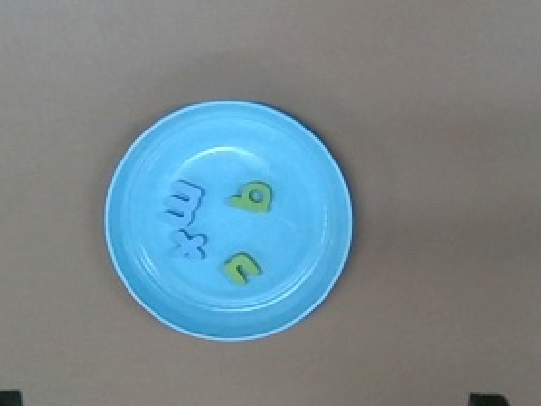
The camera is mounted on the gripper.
- the sky blue plate located at x=310, y=234 width (centimetres): 20.0
- the sky blue plate located at x=310, y=234 camera distance (centimetres): 62.8
